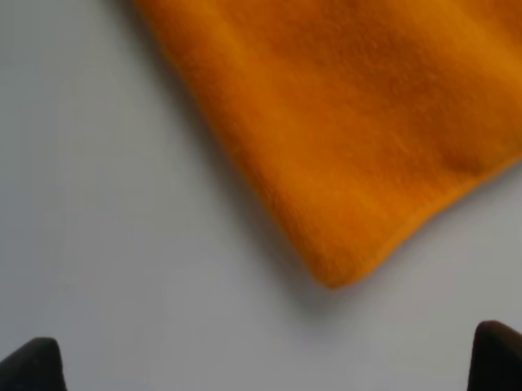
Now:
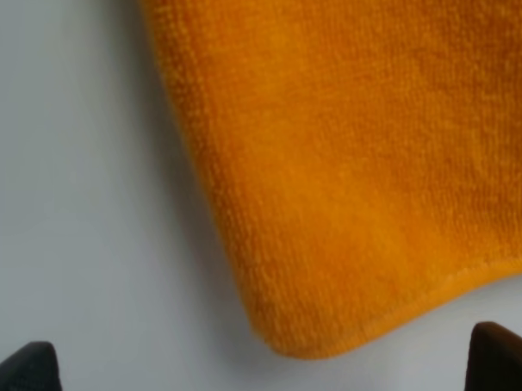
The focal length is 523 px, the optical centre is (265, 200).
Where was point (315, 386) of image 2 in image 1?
[371, 315]
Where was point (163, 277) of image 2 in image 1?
[256, 270]
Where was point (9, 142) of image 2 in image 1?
[152, 214]
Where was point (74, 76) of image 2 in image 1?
[179, 166]
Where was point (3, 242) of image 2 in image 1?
[161, 276]
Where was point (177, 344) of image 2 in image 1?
[276, 312]
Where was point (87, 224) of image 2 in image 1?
[204, 250]
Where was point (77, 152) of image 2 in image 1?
[190, 208]
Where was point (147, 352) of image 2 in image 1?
[261, 324]
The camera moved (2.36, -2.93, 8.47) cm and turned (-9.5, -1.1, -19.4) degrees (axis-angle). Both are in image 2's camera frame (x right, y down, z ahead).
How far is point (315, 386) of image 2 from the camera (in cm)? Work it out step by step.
Match in image 1: (371, 315)
Lens distortion: small
Without the rotation = (371, 315) rotated by (9.5, 1.1, 19.4) degrees = (349, 258)
Disparity in y = 258 - 386 = -128 px
Pixels from centre = 258 - 200 = 58 px
Depth = (focal length * move down - pixels from centre * move ahead) / disparity = (523 * (-2.93) - 58 * 8.47) / (-128) = (-1532.39 - 491.26) / (-128) = -2023.65 / (-128) = 15.8 cm
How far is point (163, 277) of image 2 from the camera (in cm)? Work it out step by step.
Match in image 1: (256, 270)
Lens distortion: small
Without the rotation = (256, 270) rotated by (9.5, 1.1, 19.4) degrees = (258, 179)
Disparity in y = 179 - 277 = -98 px
Pixels from centre = 179 - 200 = -21 px
Depth = (focal length * move down - pixels from centre * move ahead) / disparity = (523 * (-2.93) - (-21) * 8.47) / (-98) = (-1532.39 - (-177.87)) / (-98) = -1354.52 / (-98) = 13.8 cm
